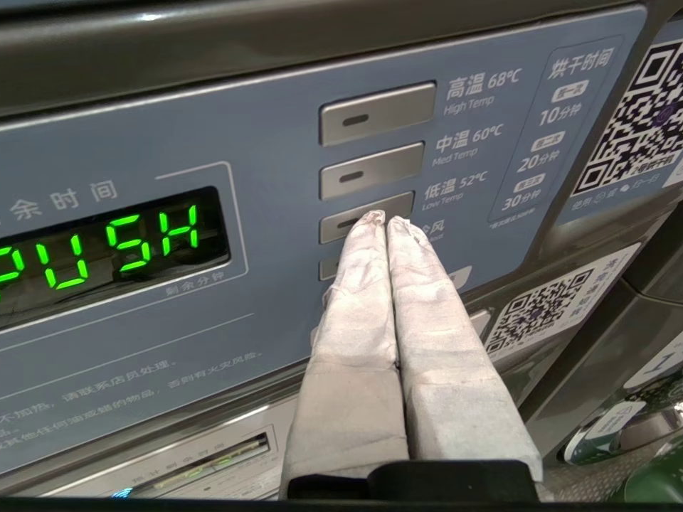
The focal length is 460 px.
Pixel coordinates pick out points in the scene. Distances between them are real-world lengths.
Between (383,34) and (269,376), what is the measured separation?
0.110 m

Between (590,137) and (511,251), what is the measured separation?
0.047 meters

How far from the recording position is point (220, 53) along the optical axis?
0.069 meters

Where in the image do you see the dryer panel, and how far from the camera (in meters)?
(206, 235), 0.091 meters

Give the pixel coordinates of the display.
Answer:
(58, 253)

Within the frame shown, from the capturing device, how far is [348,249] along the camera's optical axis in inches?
4.18

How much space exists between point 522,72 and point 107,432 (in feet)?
0.471

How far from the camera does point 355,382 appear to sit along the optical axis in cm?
8.0

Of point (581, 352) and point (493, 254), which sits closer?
point (493, 254)

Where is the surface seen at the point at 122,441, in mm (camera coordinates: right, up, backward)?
(-67, -57, -140)

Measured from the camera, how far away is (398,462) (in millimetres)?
67

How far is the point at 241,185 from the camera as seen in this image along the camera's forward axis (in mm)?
84

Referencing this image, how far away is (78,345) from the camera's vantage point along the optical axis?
10.0 centimetres

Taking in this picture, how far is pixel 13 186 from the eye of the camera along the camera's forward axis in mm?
65

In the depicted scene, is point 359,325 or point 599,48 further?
point 599,48

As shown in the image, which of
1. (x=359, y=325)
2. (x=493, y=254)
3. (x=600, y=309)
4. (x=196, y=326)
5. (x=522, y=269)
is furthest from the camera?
(x=600, y=309)

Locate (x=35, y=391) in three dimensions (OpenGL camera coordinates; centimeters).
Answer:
(-7.0, -3.1, -10.5)

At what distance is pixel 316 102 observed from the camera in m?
0.079

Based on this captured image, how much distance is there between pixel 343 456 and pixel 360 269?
4.1 cm
